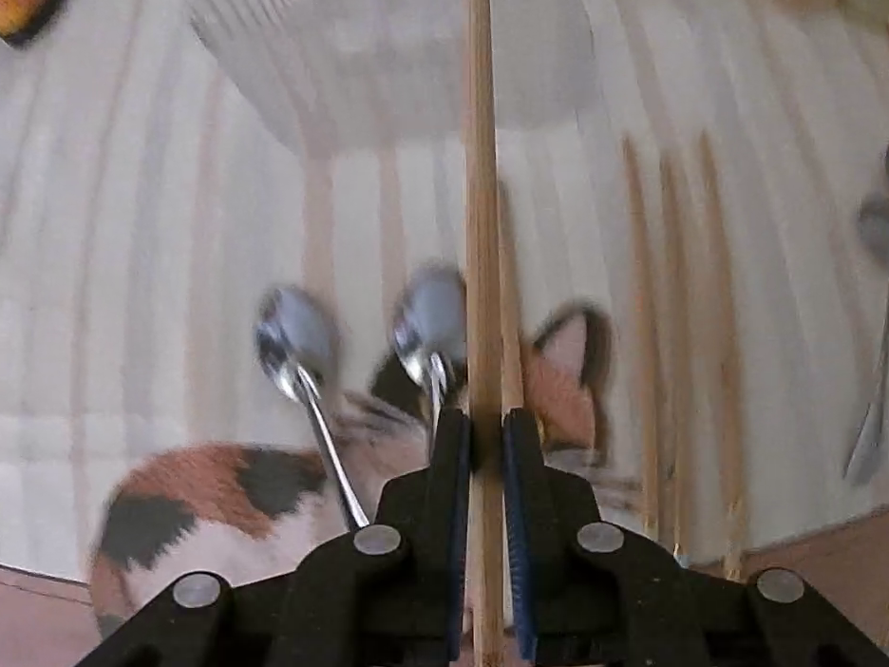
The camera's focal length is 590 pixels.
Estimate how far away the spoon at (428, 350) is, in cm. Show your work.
Physical size: about 6.4 cm
Opposite edges: (428, 264), (428, 402)
Size in pixels = 402 - 264 = 138 px
Depth = focal length * physical size / size in pixels = 590 * 6.4 / 138 = 27.4 cm
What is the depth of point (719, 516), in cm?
23.7
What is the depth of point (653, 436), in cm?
25.1
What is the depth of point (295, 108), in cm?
24.9
